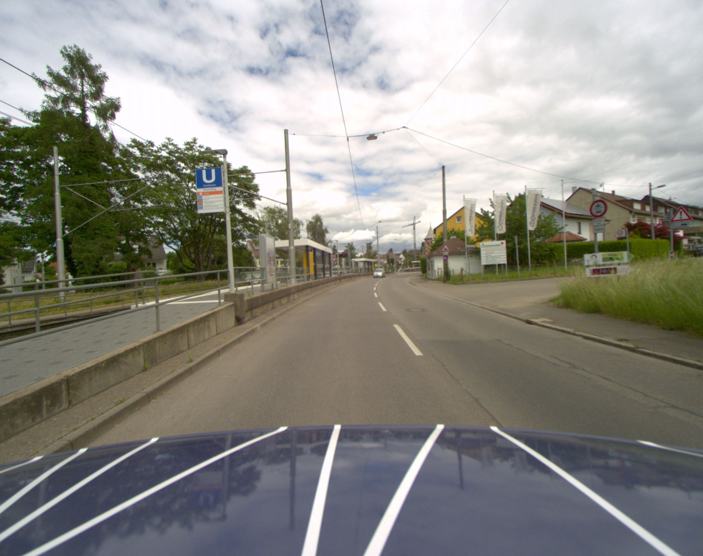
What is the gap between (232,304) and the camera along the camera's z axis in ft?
25.4

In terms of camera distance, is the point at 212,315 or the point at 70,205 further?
the point at 70,205

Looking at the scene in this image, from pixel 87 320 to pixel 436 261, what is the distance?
28.5m

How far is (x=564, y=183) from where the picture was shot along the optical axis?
76.8 ft

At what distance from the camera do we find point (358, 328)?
339 inches

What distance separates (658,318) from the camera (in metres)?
6.82

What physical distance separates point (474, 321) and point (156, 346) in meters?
8.38

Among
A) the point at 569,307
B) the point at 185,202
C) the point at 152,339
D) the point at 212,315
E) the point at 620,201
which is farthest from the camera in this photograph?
the point at 620,201

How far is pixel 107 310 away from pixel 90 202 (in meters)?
10.1

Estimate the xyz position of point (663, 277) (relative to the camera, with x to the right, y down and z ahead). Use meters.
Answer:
(7.98, -0.01, 8.20)

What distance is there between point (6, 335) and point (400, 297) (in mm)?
16653

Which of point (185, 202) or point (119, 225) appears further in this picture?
point (185, 202)

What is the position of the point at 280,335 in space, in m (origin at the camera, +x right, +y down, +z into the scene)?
(-1.88, 1.50, 7.96)

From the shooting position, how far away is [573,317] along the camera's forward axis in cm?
905

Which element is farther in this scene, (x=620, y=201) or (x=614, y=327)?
(x=620, y=201)

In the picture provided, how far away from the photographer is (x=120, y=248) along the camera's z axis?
24.8 metres

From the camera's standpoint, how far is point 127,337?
16.8 feet

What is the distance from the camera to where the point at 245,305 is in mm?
8372

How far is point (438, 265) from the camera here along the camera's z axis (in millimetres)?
32227

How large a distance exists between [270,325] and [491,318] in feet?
22.8

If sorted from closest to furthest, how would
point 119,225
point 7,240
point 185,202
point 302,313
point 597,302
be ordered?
point 597,302 → point 302,313 → point 7,240 → point 119,225 → point 185,202

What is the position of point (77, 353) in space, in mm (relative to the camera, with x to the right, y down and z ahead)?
(-4035, 1116, 4311)

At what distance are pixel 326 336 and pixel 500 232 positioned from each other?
74.6ft
